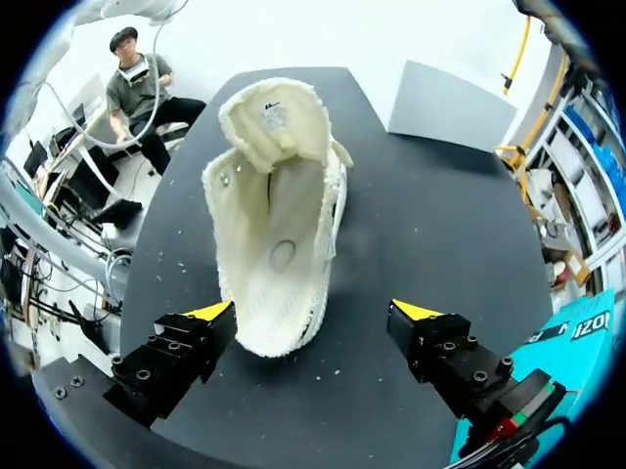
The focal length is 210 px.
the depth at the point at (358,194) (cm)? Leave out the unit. 24.3
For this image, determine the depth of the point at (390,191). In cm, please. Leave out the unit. 24.6
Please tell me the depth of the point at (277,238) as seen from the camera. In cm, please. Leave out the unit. 20.4
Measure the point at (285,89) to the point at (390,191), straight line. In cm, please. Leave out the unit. 17.7
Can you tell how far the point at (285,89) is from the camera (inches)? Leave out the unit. 5.2
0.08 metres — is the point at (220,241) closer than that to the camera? no
